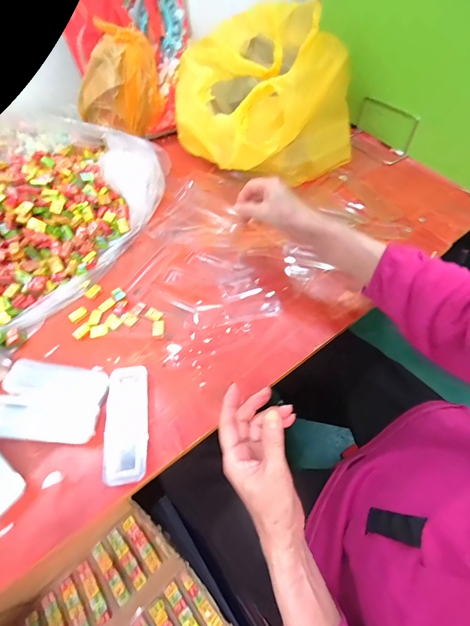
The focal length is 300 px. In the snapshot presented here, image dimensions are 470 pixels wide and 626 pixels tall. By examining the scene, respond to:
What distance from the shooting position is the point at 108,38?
2.203 ft

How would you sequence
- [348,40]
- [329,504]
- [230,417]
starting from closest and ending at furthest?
[230,417] < [329,504] < [348,40]

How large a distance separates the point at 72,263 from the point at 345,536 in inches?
23.18

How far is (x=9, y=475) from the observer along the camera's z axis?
1.188 feet

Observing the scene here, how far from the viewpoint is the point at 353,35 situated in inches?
24.17

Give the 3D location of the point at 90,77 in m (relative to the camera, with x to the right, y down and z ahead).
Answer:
(-0.313, -0.510, 0.652)

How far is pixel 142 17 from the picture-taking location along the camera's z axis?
2.368 ft

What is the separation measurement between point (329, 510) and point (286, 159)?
2.023 ft

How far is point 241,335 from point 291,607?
0.989ft

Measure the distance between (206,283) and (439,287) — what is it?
13.13 inches

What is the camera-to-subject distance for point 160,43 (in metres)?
0.706

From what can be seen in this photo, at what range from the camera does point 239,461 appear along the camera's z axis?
0.315 meters

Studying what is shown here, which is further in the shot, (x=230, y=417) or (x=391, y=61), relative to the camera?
(x=391, y=61)

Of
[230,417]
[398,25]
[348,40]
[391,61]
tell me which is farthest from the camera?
[348,40]

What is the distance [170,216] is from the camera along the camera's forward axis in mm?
593

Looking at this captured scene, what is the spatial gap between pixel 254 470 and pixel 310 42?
26.78 inches

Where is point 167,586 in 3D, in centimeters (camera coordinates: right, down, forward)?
(-13.8, 55.8, 61.4)

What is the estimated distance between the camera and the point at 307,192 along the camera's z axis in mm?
614

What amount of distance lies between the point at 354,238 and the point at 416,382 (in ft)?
1.004

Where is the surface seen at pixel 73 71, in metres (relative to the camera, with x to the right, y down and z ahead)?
(-0.396, -0.594, 0.739)

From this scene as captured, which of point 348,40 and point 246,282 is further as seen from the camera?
point 348,40

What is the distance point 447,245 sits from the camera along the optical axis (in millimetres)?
538
